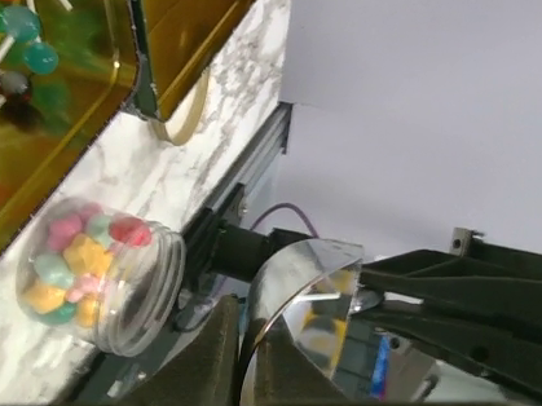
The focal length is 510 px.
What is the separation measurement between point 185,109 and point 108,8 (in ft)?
0.707

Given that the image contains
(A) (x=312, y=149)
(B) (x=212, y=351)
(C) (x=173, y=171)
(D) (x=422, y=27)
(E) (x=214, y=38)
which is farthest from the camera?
(A) (x=312, y=149)

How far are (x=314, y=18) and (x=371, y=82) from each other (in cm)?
12.1

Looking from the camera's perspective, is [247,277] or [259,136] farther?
[259,136]

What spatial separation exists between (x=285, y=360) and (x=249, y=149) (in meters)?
0.638

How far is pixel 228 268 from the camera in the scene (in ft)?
1.975

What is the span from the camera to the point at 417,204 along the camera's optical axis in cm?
84.2

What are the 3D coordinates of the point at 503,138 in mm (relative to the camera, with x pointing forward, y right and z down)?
(731, 335, -92)

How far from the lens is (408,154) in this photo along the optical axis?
799 millimetres

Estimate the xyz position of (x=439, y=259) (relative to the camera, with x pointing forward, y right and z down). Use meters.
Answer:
(0.277, 0.093, 0.031)

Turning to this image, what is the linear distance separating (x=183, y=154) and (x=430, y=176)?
47.5cm

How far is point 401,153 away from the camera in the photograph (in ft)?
2.630

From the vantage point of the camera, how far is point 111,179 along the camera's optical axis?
1.153 ft

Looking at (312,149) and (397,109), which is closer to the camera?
(397,109)

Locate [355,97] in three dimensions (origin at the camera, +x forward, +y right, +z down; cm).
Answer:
(77.9, 12.7, -15.8)

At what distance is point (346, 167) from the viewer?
853 millimetres

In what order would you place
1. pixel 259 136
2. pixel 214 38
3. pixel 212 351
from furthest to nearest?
pixel 259 136 > pixel 214 38 > pixel 212 351

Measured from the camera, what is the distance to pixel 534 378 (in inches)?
8.69

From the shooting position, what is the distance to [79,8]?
0.736 feet

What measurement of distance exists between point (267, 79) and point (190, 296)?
0.974 feet

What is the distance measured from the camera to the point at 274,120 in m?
0.799

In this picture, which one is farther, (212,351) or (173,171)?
(173,171)

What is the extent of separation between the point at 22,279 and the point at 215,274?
1.218ft
